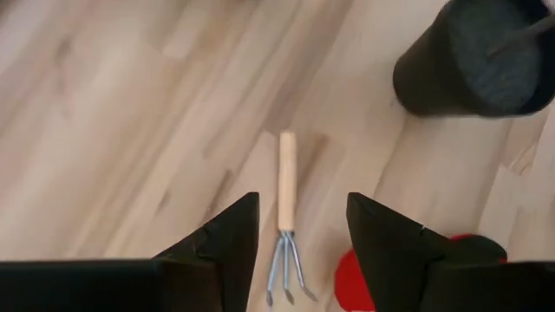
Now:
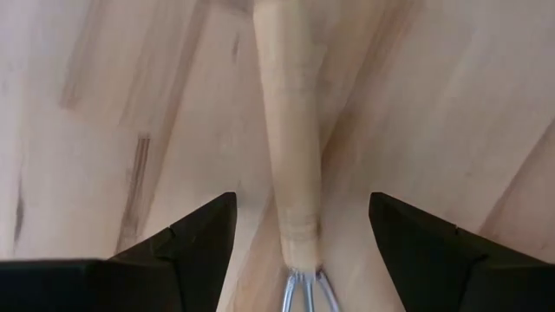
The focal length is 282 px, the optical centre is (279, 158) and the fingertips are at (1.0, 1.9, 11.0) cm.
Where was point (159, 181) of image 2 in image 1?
[230, 189]
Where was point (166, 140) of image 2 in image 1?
[237, 173]
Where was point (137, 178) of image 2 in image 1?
[221, 188]
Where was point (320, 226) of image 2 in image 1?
[298, 210]
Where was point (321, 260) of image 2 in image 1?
[295, 226]
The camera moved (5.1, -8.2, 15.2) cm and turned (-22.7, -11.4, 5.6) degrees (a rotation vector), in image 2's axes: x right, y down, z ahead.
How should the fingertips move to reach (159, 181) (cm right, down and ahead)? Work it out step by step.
Same point in image 1: (230, 189)
Lens distortion: small
With the camera's turn undone = (230, 189) rotated by (22.7, 11.4, -5.6) degrees = (284, 77)
Shift in x = 284 - 159 = 125 px
Pixels from centre = 284 - 279 = 5 px
Depth = (focal length · move right - pixels from centre · move ahead) / shift = (282 · 5.1 - 5 · 15.2) / 125 = (1438.2 - 76) / 125 = 1362.2 / 125 = 10.9 cm
Right of the camera = (x - centre x) · depth / focal length = (159 - 279) · 10.9 / 282 = -4.6 cm
Down from the camera = (y - centre y) · depth / focal length = (181 - 158) · 10.9 / 282 = 0.9 cm
From the fingertips = (right, down, depth) - fingertips = (-4.6, 0.9, 10.9) - (1.0, 1.9, 11.0) = (-5.6, -1.0, -0.1) cm
If I closed now, would that point be between the fingertips? no
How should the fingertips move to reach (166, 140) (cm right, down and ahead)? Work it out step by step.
Same point in image 1: (237, 173)
Lens distortion: small
With the camera's turn undone = (237, 173) rotated by (22.7, 11.4, -5.6) degrees = (289, 59)
Shift in x = 289 - 166 = 123 px
Pixels from centre = 289 - 279 = 10 px
Depth = (focal length · move right - pixels from centre · move ahead) / shift = (282 · 5.1 - 10 · 15.2) / 123 = (1438.2 - 152) / 123 = 1286.2 / 123 = 10.5 cm
Right of the camera = (x - centre x) · depth / focal length = (166 - 279) · 10.5 / 282 = -4.2 cm
Down from the camera = (y - centre y) · depth / focal length = (140 - 158) · 10.5 / 282 = -0.7 cm
From the fingertips = (right, down, depth) - fingertips = (-4.2, -0.7, 10.5) - (1.0, 1.9, 11.0) = (-5.2, -2.6, -0.5) cm
If I closed now, would that point be between the fingertips? no
